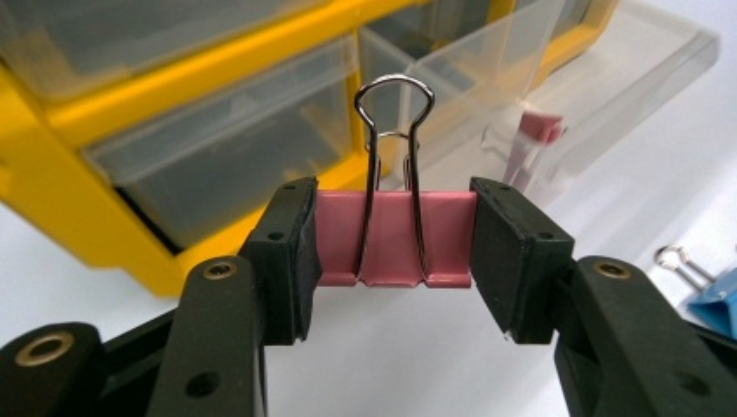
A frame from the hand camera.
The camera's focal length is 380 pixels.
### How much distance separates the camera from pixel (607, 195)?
0.239 m.

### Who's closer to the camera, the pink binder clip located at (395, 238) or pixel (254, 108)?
The pink binder clip located at (395, 238).

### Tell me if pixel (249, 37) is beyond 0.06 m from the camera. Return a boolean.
True

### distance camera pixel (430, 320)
0.194 m.

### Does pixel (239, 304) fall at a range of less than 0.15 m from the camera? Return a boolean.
True

